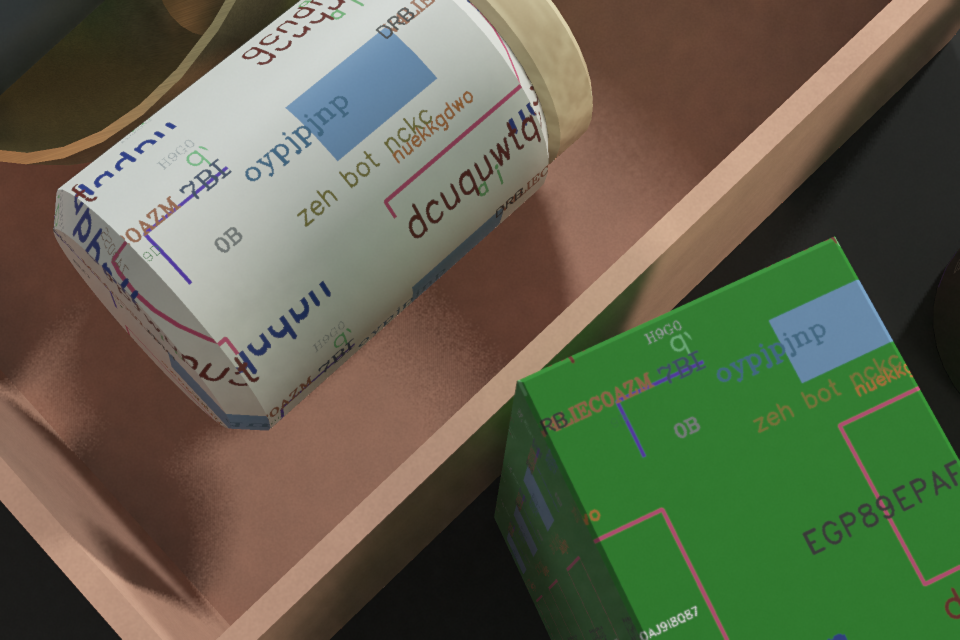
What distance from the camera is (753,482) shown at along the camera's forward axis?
20.9cm

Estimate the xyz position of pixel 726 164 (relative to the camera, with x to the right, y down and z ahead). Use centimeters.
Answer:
(5.6, -3.5, 30.4)

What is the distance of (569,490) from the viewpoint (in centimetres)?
20.9

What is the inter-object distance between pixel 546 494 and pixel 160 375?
0.658 feet

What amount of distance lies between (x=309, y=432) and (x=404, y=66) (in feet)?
0.502

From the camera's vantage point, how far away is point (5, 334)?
41.2 centimetres

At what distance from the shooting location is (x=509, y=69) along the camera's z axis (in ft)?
0.961

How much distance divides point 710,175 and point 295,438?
0.163 m

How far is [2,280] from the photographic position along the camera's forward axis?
417 mm

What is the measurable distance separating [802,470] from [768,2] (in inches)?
10.63

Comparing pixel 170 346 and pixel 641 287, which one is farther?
pixel 641 287

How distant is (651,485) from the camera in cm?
20.9

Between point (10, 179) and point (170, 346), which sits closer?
point (170, 346)

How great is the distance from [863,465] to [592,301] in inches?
3.79

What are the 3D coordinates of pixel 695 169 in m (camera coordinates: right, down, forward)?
(0.068, -0.048, 0.428)

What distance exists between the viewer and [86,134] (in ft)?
1.267

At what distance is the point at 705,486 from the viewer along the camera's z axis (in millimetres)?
209

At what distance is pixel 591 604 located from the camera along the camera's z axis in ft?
0.815

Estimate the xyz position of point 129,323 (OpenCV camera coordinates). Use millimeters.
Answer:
(-80, 1, 307)

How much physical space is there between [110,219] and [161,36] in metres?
0.163

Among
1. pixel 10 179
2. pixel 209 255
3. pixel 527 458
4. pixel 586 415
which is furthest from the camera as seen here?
pixel 10 179

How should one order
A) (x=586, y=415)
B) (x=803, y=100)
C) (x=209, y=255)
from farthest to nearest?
(x=803, y=100), (x=209, y=255), (x=586, y=415)

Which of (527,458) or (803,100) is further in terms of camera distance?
(803,100)
